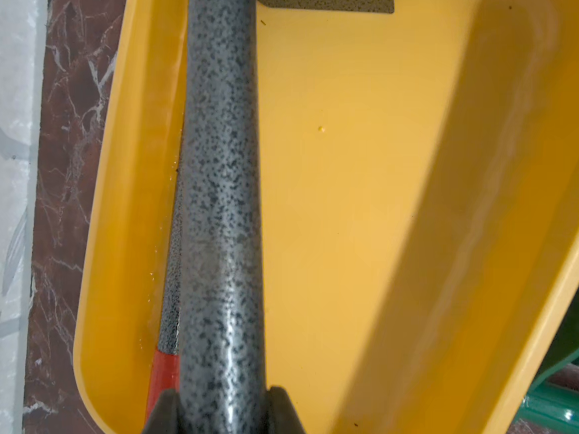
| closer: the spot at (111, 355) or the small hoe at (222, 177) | The small hoe at (222, 177). |
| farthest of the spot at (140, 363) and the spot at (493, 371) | The spot at (140, 363). |
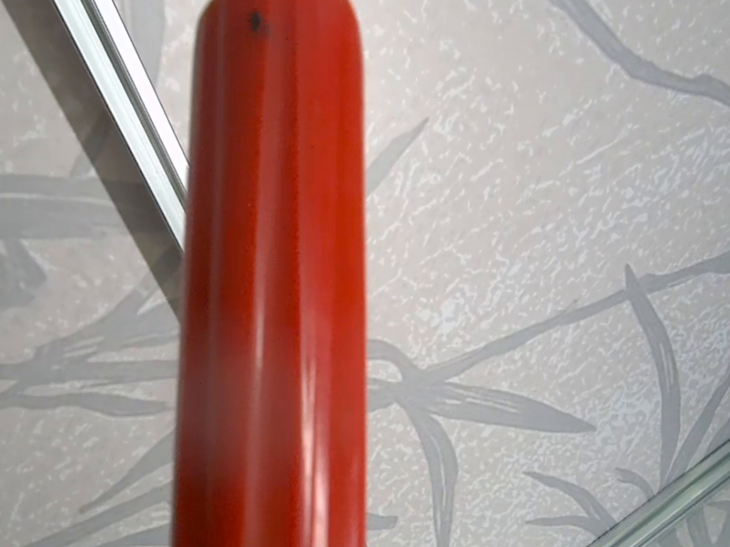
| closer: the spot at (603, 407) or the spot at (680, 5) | The spot at (680, 5). |
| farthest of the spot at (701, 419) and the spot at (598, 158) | The spot at (701, 419). |
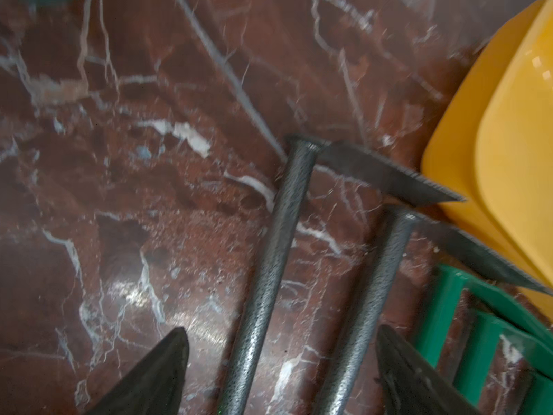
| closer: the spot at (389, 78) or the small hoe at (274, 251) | The small hoe at (274, 251). |
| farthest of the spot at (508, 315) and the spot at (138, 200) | The spot at (508, 315). |
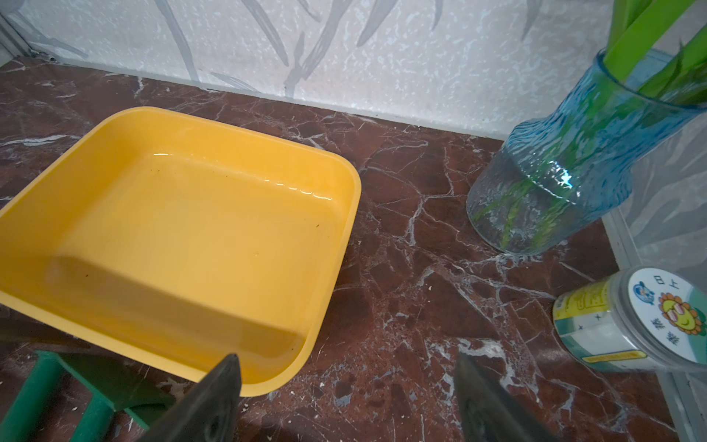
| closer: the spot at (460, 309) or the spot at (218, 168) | The spot at (460, 309). |
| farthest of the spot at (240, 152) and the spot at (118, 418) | The spot at (240, 152). |
